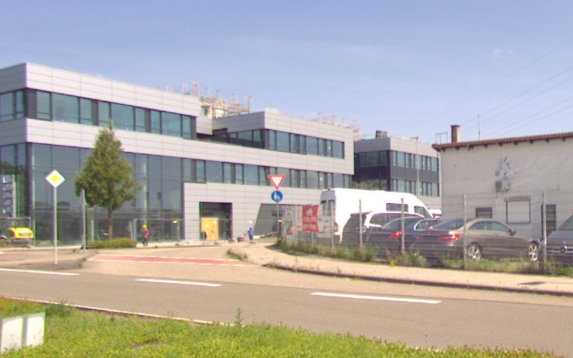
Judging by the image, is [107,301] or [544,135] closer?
[107,301]

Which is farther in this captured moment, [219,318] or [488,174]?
[488,174]

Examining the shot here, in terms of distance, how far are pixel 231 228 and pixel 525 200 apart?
4333 centimetres

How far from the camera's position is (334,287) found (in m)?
15.1

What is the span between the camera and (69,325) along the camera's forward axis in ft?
33.6

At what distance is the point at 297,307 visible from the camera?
11.8m

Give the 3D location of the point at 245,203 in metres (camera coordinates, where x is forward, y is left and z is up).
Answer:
(76.69, 4.45, -2.73)

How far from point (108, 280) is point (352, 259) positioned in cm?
726

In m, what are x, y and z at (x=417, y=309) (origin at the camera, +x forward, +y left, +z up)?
(10.91, -2.19, -2.14)

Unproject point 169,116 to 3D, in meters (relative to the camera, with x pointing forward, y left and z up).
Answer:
(69.56, 11.27, 5.96)

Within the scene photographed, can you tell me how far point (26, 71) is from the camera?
5936 cm

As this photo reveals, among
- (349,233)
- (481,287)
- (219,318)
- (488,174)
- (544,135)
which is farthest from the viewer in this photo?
(488,174)

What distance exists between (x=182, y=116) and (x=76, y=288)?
180ft

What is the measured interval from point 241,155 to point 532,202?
45.0 metres

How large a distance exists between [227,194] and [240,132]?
1038 centimetres

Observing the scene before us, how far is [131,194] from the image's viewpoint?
4307 cm

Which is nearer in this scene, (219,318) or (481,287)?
(219,318)

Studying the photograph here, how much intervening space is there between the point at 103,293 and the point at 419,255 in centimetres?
814

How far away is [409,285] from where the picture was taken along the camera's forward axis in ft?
47.9

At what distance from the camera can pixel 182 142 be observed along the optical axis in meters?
71.1

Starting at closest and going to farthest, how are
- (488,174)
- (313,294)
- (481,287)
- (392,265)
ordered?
(481,287) → (313,294) → (392,265) → (488,174)

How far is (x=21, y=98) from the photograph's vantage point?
60.5 meters

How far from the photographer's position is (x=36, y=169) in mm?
59601
